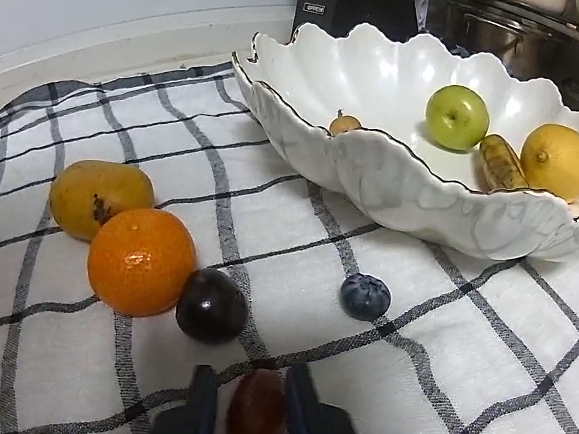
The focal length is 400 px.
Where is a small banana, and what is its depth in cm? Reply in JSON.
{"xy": [500, 160], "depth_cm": 19.6}
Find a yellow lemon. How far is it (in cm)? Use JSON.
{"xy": [558, 160], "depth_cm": 18.0}
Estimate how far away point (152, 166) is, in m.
0.255
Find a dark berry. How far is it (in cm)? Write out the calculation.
Location: (364, 295)
Endpoints: (340, 291), (389, 303)
Size in pixels = √((389 − 340)² + (303 − 291)²) = 50 px
True size ≈ 2.1 cm
Depth = focal length × true size ÷ size in pixels = 400 × 2.1 ÷ 50 = 16.8 cm
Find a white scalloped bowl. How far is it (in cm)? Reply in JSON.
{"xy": [414, 187], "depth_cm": 13.6}
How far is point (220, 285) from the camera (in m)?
0.150
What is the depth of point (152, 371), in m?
0.145
